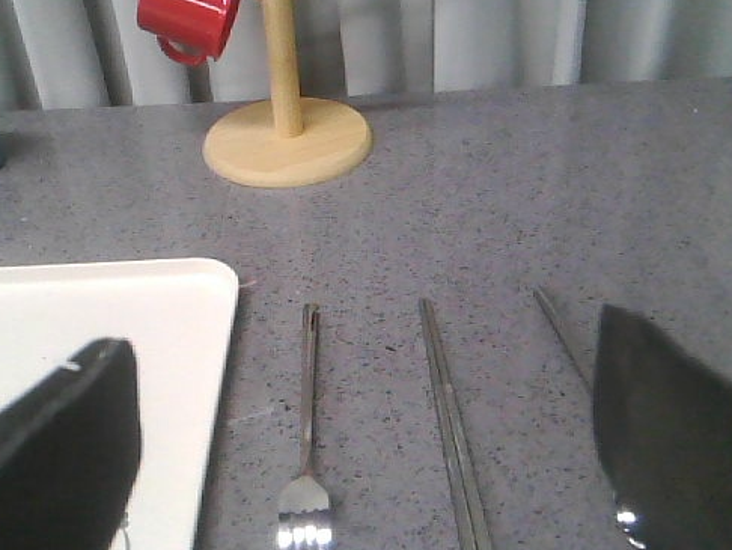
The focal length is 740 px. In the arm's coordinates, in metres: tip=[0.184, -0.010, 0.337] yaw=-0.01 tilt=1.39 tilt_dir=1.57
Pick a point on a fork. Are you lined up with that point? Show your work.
Fork: pixel (306, 535)
Spot straight below the gripper: below the image
Offset right in the image ≈ -0.047 m
Offset up in the image ≈ 0.130 m
Image right, in the arm's axes = (cos(yaw), sin(yaw)) = (cos(-0.01), sin(-0.01)) = (1.000, -0.010)
Image up, in the arm's axes = (-sin(yaw), cos(yaw)) = (0.010, 1.000)
Move = offset right × image right + offset up × image up = -0.047 × (1.000, -0.010) + 0.130 × (0.010, 1.000) = (-0.046, 0.130) m
New position = tip + move = (0.184, -0.010) + (-0.046, 0.130) = (0.138, 0.120) m
Distance to move = √((-0.046)² + 0.130²) = 0.138 m
Lined up (within 0.02 m)? 0.138 ≥ 0.02, so no
